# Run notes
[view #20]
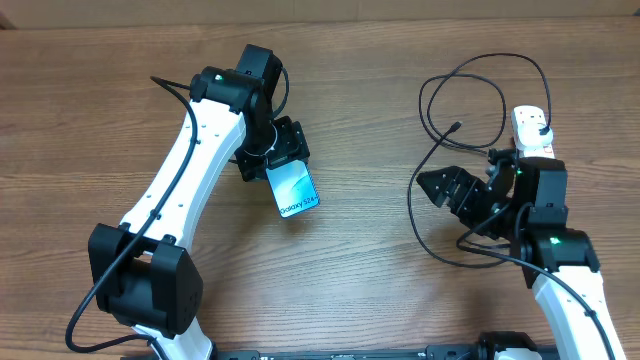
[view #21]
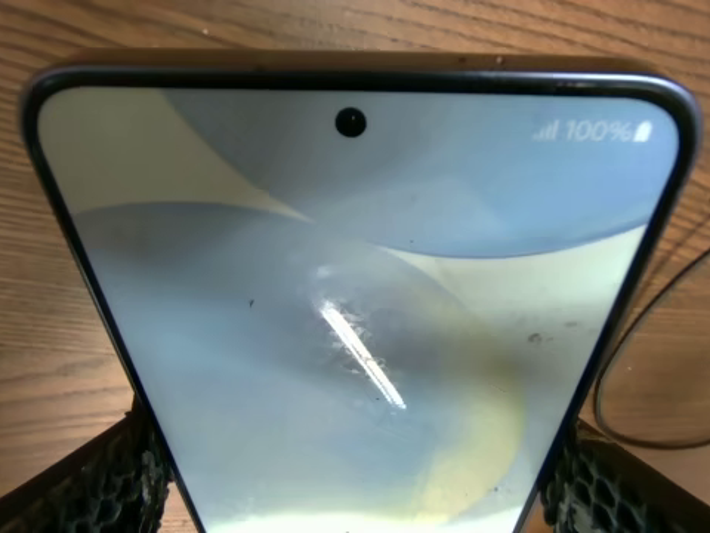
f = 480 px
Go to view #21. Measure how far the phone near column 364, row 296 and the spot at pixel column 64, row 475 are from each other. 0.049 m
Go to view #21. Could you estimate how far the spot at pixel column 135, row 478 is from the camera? 0.081 m
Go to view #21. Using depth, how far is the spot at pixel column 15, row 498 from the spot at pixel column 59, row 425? 0.230 m
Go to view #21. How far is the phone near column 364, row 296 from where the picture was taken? 0.070 m
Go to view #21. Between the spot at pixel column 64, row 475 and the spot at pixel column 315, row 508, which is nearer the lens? The spot at pixel column 64, row 475
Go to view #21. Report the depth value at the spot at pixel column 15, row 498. 0.062 m
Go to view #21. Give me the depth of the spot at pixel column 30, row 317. 0.222 m
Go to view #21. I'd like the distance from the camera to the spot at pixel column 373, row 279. 0.068 m
